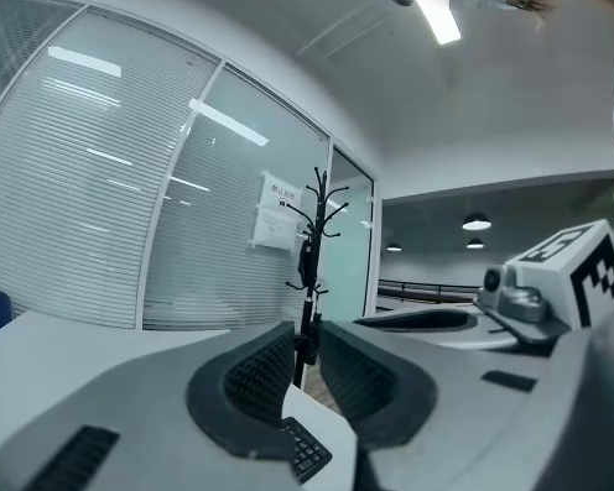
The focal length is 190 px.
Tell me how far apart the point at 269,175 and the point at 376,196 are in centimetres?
155.4

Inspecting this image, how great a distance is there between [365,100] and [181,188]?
265.6 centimetres

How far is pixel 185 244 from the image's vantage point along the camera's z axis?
32.55 inches

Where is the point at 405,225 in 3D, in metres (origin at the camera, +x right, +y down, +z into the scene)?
(2.747, -0.512, 4.813)

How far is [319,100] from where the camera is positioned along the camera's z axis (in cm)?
148.1

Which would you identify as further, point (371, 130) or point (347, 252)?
point (371, 130)

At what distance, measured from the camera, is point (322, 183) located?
1075mm

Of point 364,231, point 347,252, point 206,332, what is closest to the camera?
point 206,332

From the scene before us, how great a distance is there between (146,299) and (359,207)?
6.507 ft

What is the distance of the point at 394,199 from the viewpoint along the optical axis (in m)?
2.16

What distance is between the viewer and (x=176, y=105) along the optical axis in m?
0.71

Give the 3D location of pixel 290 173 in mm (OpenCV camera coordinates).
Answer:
(-121, -514, 1264)

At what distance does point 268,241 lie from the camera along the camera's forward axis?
1.14 meters

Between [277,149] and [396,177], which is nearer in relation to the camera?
[277,149]

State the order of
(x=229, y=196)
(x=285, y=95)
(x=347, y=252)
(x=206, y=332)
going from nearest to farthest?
(x=206, y=332), (x=229, y=196), (x=285, y=95), (x=347, y=252)

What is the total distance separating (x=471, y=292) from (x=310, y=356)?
215.48 inches

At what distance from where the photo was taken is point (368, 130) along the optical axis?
2.08m

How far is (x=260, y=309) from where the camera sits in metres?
1.12

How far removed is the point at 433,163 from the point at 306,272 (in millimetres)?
1994

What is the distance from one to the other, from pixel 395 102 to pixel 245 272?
3.05 metres

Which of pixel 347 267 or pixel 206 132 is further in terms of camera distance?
pixel 347 267

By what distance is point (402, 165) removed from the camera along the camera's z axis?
2.10 m

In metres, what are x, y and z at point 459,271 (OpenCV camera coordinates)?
(4.142, 0.802, 4.254)
